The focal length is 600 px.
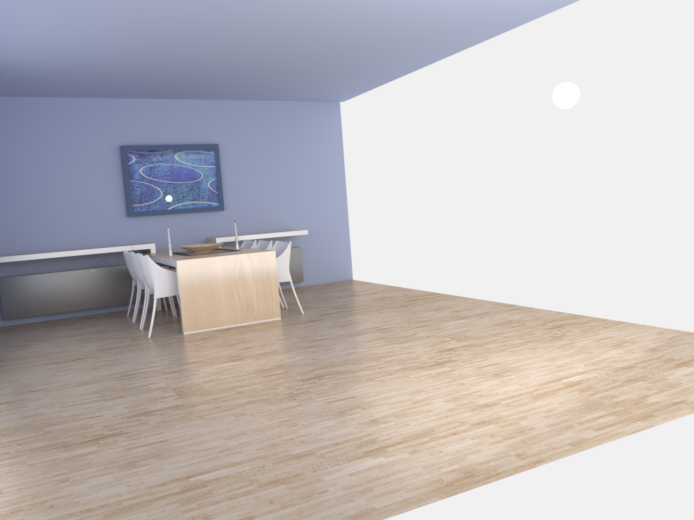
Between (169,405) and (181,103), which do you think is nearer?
(169,405)

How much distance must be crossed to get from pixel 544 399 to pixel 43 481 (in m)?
2.46

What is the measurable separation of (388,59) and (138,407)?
465 centimetres

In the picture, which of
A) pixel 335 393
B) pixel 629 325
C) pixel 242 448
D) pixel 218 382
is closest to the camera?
pixel 242 448

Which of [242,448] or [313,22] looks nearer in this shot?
[242,448]

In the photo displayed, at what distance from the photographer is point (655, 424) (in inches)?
109

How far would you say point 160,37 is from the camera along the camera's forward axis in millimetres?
5243

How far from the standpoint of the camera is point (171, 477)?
257cm

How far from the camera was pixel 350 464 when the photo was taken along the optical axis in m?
2.58

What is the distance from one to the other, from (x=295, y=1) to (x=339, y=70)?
8.01 feet

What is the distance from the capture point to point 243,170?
8.40m

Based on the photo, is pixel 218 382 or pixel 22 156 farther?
pixel 22 156

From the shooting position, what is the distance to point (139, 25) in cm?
488

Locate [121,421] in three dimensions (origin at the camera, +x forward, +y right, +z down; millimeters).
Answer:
(3361, -1260, 904)

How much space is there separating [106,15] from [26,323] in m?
4.25

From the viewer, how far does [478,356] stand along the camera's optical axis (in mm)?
4185

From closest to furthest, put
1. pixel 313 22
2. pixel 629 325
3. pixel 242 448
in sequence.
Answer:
pixel 242 448
pixel 629 325
pixel 313 22

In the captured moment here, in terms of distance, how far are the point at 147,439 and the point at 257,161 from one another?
590cm

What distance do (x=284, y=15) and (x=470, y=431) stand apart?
144 inches

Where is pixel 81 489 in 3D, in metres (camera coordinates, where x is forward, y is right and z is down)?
(2.53, -1.11, 0.96)

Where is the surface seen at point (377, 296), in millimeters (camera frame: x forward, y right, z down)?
(7305, 367, 449)

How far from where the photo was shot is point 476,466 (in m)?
2.46

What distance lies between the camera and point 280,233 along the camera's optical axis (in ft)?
26.9
